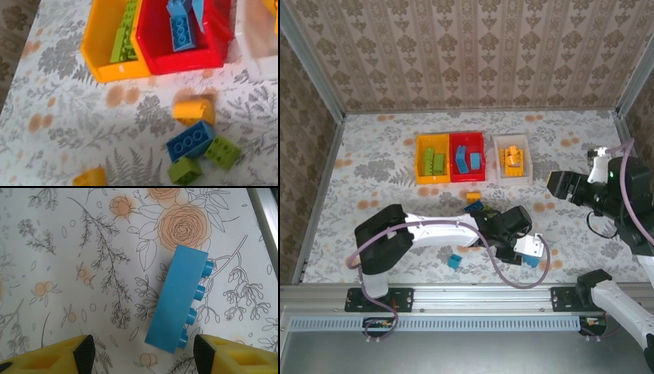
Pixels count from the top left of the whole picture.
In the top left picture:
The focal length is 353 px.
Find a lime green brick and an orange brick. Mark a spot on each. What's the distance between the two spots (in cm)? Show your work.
Lime green brick: at (184, 169), depth ≈ 43.6 cm
Orange brick: at (192, 110), depth ≈ 46.0 cm
Difference in the image plane ≈ 7.1 cm
Depth difference = 46.0 − 43.6 = 2.4 cm
Distance = √(difference in the image plane² + depth difference²) = √(7.1² + 2.4²) = 7.5 cm
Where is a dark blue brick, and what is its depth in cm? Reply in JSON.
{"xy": [190, 140], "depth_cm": 46.7}
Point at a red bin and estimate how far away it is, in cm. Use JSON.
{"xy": [184, 60], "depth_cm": 49.5}
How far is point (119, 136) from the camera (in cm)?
56.1
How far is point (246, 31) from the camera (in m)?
0.415
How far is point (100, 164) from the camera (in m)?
0.561
